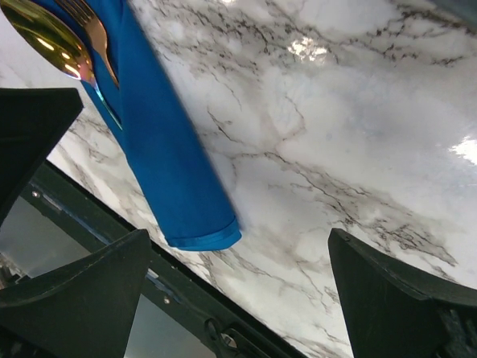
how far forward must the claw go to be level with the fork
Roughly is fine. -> 6 in
